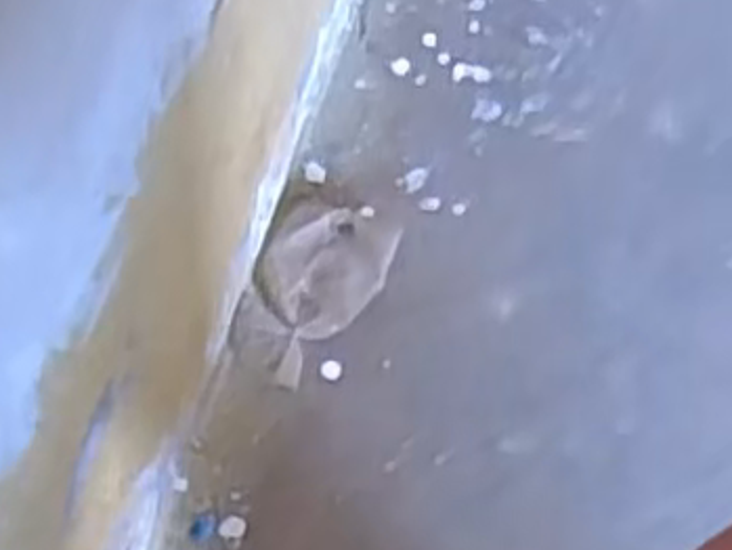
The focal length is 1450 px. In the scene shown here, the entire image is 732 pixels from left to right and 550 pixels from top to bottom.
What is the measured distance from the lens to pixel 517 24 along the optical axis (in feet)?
5.795

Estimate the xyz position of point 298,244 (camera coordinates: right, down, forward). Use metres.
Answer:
(-0.074, -0.033, 1.578)

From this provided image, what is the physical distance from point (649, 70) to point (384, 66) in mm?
317

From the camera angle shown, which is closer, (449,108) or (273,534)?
(273,534)

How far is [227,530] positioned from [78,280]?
0.547 meters

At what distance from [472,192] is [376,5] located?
0.279 m

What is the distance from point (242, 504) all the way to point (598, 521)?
1.193ft

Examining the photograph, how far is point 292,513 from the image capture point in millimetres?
1488

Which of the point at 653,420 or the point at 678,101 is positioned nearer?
the point at 653,420

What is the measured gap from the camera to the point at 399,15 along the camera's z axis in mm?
1766

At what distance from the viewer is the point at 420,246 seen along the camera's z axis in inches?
63.92

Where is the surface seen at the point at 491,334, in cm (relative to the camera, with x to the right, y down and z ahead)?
(13.8, 6.6, 159.4)

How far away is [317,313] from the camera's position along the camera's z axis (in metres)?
1.573

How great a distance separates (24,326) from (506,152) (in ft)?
2.960

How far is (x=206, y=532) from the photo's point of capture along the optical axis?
1.459 m

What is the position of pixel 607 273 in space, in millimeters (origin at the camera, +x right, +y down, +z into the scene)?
(270, -1, 1632)

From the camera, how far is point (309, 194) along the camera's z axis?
5.382 feet

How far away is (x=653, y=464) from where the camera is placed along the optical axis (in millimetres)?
1518

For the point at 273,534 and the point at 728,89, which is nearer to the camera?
the point at 273,534

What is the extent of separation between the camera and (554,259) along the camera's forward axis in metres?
1.638

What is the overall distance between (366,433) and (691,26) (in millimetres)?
665
